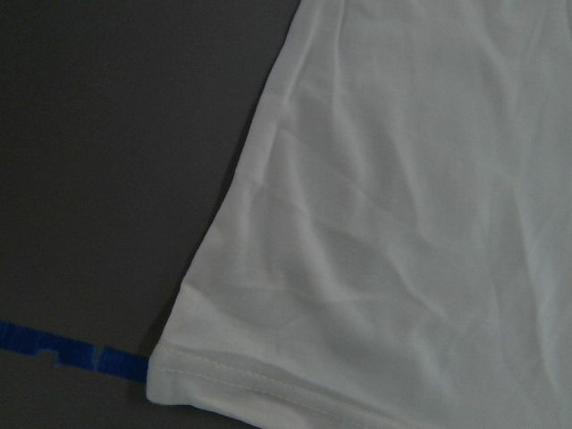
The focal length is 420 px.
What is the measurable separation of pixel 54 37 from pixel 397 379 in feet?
0.614

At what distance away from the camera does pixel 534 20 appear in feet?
0.570

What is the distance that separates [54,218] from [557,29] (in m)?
0.215

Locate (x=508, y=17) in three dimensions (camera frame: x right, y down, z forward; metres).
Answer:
(0.092, -0.082, 0.171)

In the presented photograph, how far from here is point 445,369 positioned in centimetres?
18.8

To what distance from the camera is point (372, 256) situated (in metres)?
0.174

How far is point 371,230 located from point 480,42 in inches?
3.50

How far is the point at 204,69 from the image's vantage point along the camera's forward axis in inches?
5.88

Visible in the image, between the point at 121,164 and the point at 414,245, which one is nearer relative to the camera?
the point at 121,164

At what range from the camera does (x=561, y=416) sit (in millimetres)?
209

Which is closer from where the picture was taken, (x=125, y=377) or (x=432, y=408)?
(x=125, y=377)

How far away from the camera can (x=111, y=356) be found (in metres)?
0.156

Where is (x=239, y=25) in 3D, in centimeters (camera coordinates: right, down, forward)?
(-1.7, -6.9, 15.0)

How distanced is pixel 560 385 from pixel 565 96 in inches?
5.52

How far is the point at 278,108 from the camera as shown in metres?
0.157

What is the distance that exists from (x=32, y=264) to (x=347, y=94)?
131 millimetres

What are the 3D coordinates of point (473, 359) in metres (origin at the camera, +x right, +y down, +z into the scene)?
(0.086, 0.066, 0.191)

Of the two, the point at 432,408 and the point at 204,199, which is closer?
the point at 204,199

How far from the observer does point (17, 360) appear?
14.8 centimetres

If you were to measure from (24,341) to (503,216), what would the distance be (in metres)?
0.198

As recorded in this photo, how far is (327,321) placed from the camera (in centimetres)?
17.2
